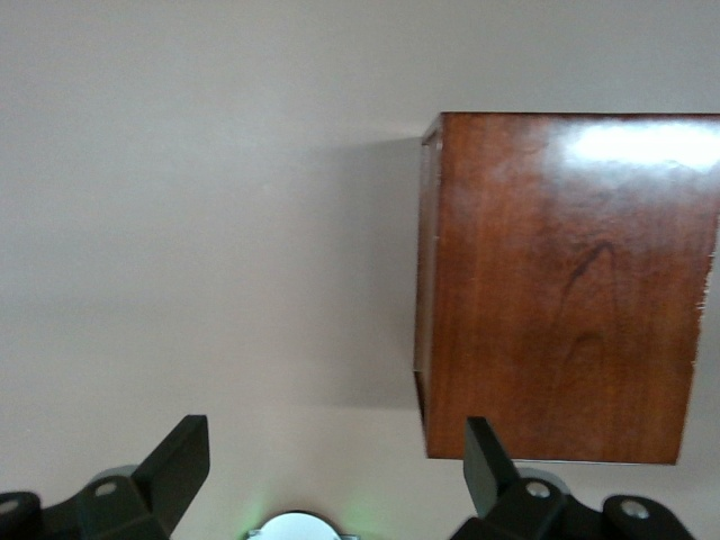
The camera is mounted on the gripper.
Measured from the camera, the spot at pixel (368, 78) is fifty-eight centimetres away.
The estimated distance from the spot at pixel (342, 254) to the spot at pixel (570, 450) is thirty-seven centimetres.
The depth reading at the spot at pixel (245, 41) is fifty-eight centimetres.
